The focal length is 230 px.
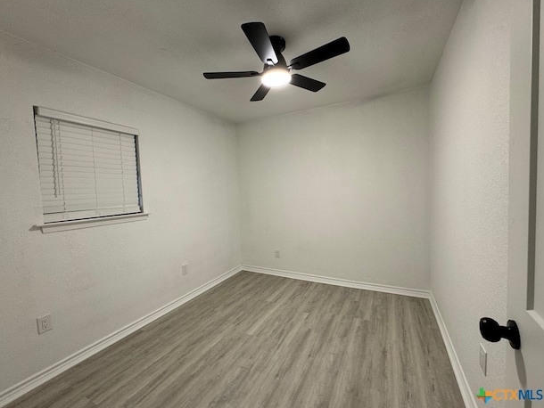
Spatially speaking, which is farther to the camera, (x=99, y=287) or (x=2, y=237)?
(x=99, y=287)

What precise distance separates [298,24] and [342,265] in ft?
8.98

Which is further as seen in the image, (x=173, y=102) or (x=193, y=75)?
(x=173, y=102)

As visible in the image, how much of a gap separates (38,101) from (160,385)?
222cm

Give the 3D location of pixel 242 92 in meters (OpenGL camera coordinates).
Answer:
(-0.33, 1.25, -2.55)

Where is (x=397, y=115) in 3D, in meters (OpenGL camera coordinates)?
(1.48, 1.05, -2.73)

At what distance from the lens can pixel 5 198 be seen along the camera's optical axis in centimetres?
152

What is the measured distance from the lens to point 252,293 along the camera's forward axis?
299cm

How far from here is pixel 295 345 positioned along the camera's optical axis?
198cm

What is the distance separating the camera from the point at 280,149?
347 cm

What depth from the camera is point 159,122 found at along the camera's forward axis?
8.40 feet

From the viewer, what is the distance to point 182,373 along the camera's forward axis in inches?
67.4

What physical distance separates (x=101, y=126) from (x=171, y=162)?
0.78m

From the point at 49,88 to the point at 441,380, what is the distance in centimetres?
350

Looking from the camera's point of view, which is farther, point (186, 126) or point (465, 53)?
point (186, 126)

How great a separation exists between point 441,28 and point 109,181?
2.94m

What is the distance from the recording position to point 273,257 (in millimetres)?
3665

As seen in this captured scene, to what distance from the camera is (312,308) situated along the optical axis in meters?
2.58

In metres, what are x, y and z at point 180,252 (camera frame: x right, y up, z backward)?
(-1.11, -0.59, -2.80)

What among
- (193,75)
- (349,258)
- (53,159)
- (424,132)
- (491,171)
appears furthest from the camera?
(349,258)

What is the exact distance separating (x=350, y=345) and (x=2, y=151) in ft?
9.56

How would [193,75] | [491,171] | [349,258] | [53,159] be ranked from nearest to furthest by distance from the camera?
1. [491,171]
2. [53,159]
3. [193,75]
4. [349,258]

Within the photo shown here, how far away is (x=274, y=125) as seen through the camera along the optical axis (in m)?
3.49
